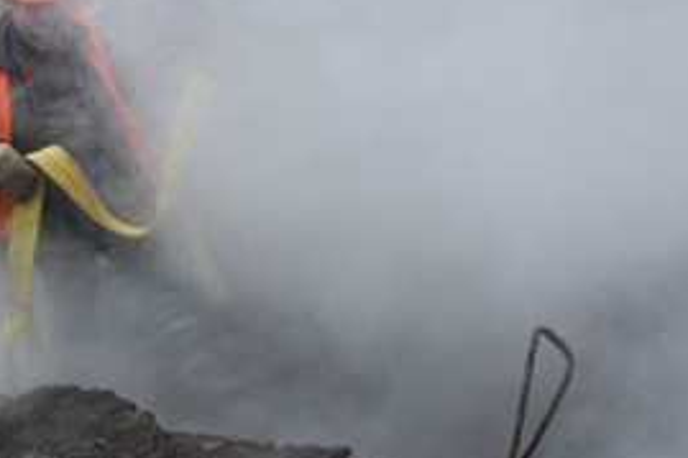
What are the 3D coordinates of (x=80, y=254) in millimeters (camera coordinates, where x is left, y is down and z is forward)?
(1113, 106, 4862)

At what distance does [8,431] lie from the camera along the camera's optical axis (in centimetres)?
346

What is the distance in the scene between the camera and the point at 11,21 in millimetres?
4529

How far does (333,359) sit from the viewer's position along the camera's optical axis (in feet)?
17.1

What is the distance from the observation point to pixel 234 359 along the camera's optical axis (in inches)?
205

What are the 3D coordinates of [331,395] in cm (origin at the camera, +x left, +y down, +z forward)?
(6, 69, 491)

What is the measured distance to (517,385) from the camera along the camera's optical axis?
4.63 m

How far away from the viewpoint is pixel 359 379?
5007 millimetres

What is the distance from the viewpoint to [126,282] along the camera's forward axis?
5.25 metres

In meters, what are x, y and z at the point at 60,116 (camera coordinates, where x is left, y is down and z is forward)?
(1.15, -0.46, 4.66)

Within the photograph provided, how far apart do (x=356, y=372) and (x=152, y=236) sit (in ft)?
3.48

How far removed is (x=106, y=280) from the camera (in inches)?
221

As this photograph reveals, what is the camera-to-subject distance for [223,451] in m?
3.03

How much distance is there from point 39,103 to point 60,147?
9.4 inches
